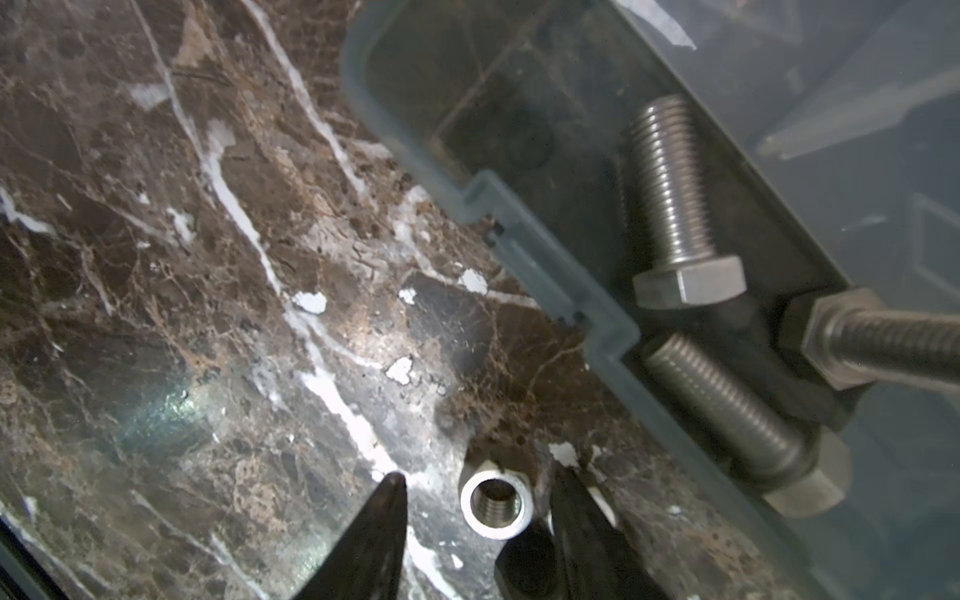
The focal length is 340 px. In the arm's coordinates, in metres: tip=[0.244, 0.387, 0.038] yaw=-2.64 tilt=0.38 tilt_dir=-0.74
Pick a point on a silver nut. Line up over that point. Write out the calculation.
Silver nut: pixel (496, 506)
Spot straight below the gripper: (485, 441)
Offset right in the picture ≈ 0.005 m
Offset up in the picture ≈ -0.021 m
Picture right, in the arm's axes = (cos(yaw), sin(yaw)) = (cos(-2.64), sin(-2.64)) = (-0.877, -0.481)
Picture up, in the arm's axes = (-sin(yaw), cos(yaw)) = (0.481, -0.877)
Move = offset right × picture right + offset up × picture up = 0.005 × (-0.877, -0.481) + (-0.021) × (0.481, -0.877) = (-0.014, 0.016) m
New position = tip + move = (0.244, 0.387) + (-0.014, 0.016) = (0.230, 0.403) m
Length of the move = √((-0.014)² + 0.016²) = 0.021 m
Lined up before the move (within 0.02 m)? 0.021 ≥ 0.02, so no
